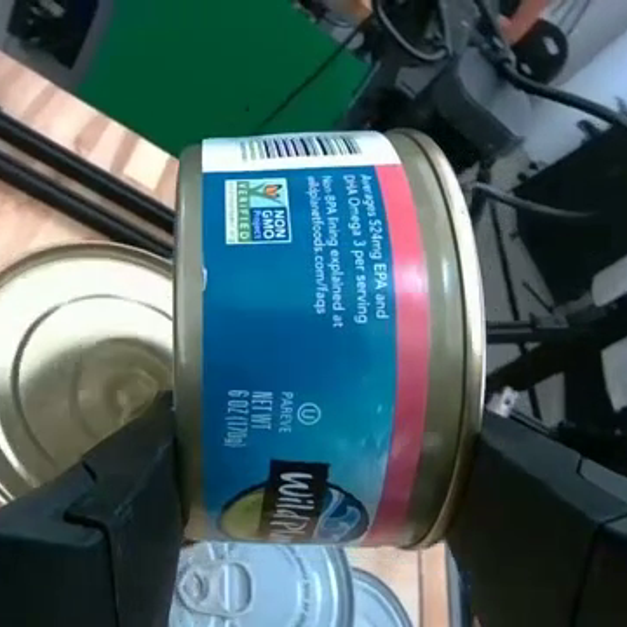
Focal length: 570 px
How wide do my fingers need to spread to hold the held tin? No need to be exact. 5 cm
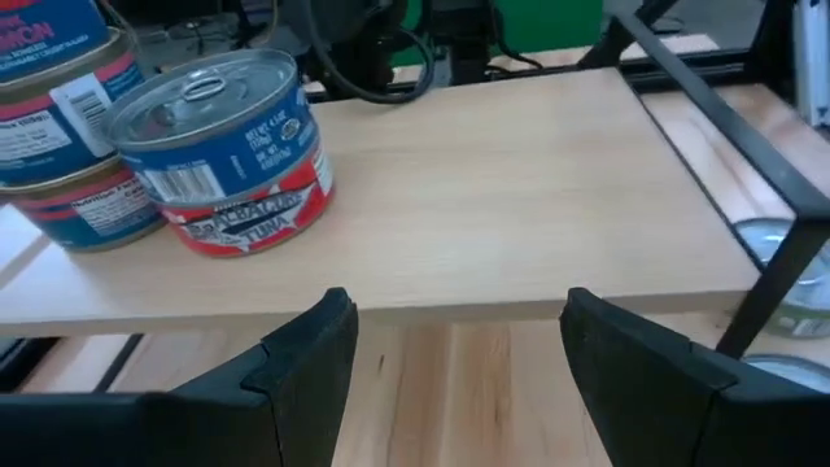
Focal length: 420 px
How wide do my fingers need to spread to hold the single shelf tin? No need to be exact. 7 cm
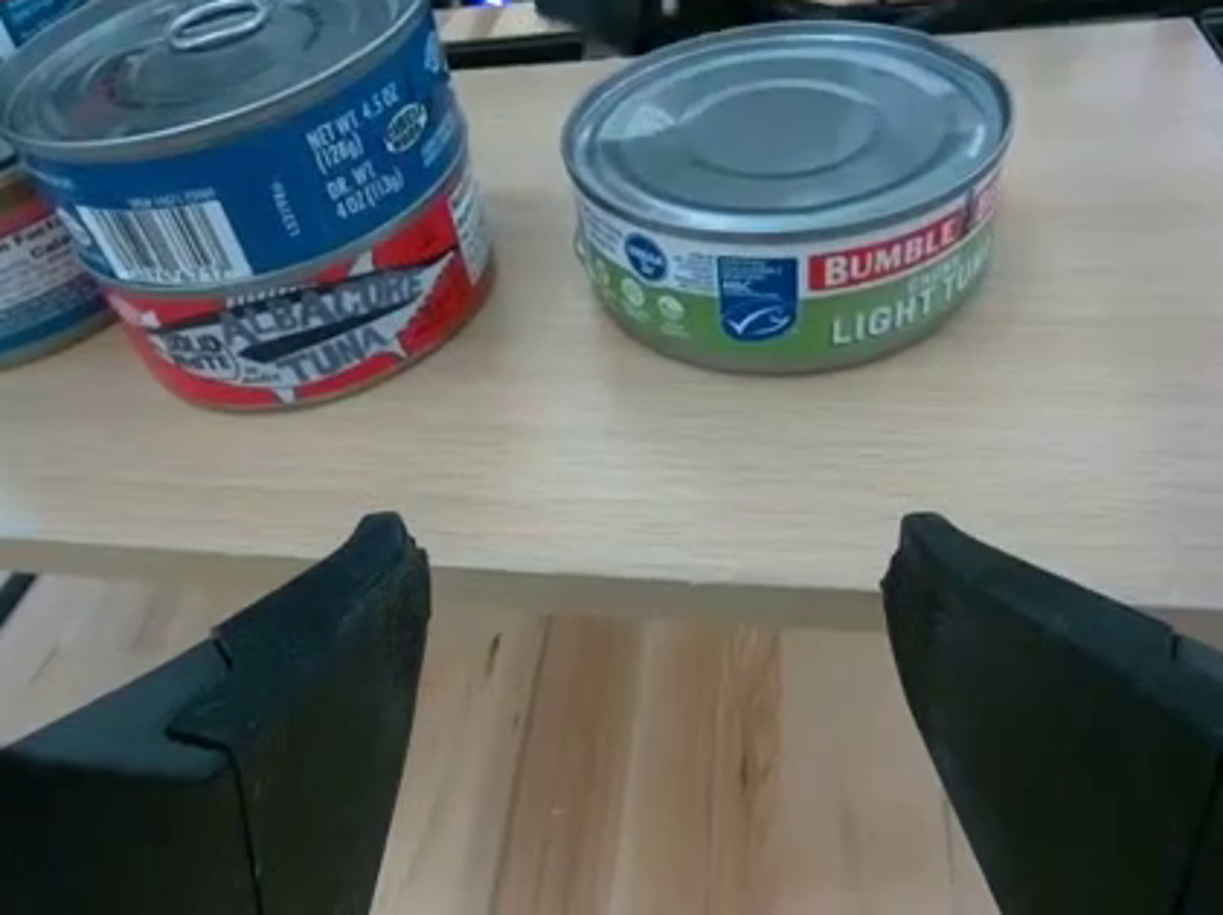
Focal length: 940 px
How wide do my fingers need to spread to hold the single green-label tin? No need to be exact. 7 cm
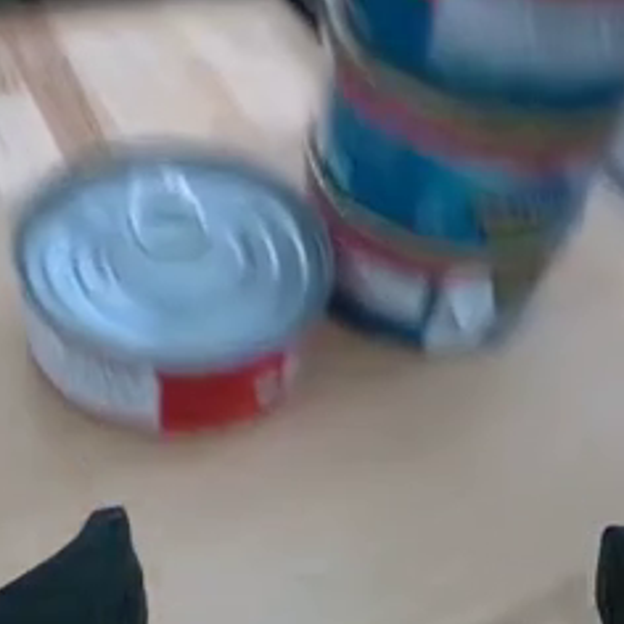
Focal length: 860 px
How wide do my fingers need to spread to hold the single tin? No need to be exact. 8 cm
